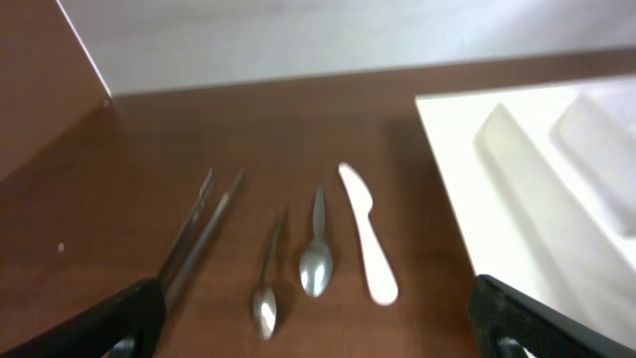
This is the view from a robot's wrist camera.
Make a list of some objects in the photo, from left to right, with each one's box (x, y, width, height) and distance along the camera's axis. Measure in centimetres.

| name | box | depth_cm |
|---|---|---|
| metal chopstick | [158, 169, 55, 123] | 32.8 |
| metal chopstick | [164, 170, 80, 141] | 28.6 |
| metal spoon | [251, 215, 34, 125] | 25.5 |
| metal spoon | [299, 189, 34, 108] | 27.3 |
| white plastic knife | [338, 162, 60, 143] | 26.1 |

